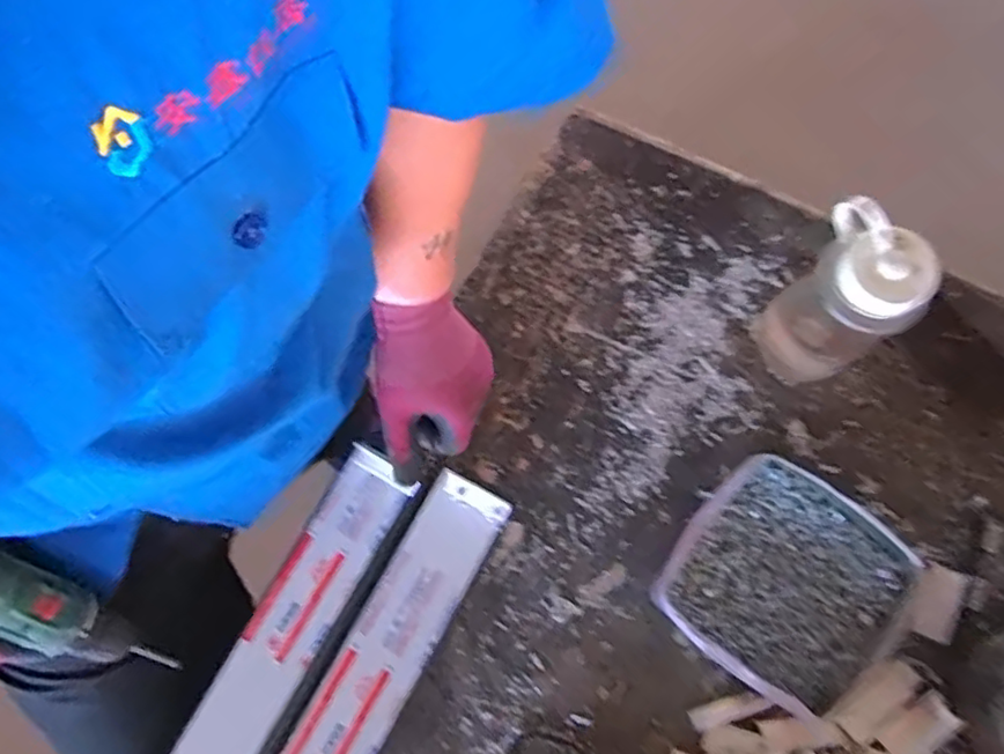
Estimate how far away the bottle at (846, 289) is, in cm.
62.8
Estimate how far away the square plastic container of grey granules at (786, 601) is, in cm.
66.0
